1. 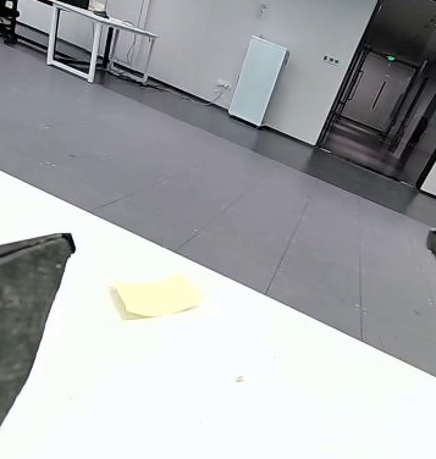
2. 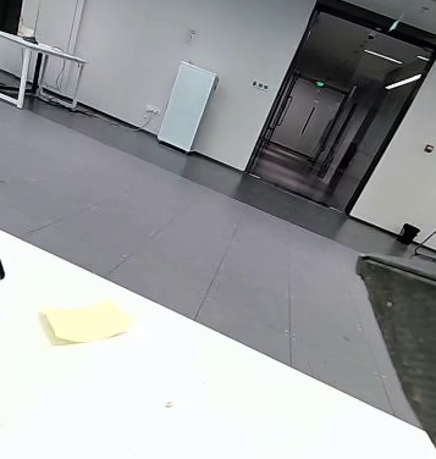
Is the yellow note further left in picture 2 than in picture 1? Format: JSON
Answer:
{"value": "yes"}
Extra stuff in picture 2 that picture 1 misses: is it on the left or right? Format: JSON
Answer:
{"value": "right"}
